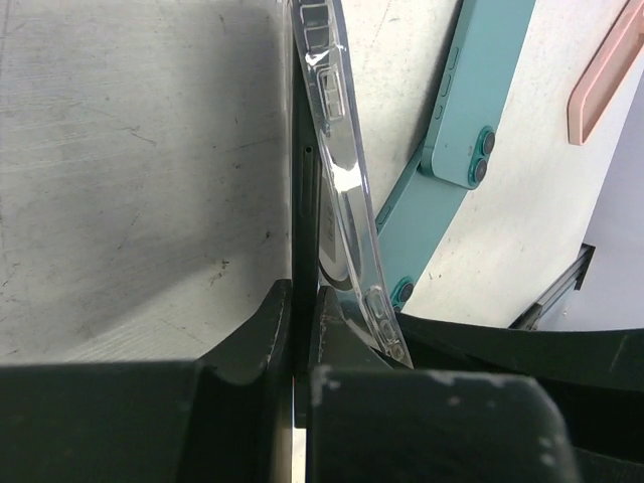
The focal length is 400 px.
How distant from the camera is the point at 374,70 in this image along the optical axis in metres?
0.187

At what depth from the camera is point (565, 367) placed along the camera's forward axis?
10.7cm

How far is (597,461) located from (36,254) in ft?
0.521

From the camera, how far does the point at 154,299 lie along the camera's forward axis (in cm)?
15.1

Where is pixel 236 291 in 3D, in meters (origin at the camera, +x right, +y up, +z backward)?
(-0.037, -0.020, -0.178)

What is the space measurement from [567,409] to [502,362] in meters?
0.020

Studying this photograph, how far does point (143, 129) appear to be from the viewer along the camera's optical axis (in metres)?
0.127

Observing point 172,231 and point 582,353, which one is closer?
point 582,353

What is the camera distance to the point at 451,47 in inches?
8.27

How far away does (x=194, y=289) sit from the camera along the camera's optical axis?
162mm

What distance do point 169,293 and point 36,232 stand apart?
2.01 inches

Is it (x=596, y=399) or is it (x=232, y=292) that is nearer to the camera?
(x=596, y=399)

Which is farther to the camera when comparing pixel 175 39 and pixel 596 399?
pixel 175 39

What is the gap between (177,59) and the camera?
0.414 feet

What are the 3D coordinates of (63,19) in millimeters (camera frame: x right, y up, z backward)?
(-68, 60, -104)

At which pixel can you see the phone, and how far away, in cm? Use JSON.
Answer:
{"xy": [304, 191], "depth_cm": 10.6}

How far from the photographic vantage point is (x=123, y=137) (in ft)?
0.405

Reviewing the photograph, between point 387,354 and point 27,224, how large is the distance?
11.9 centimetres
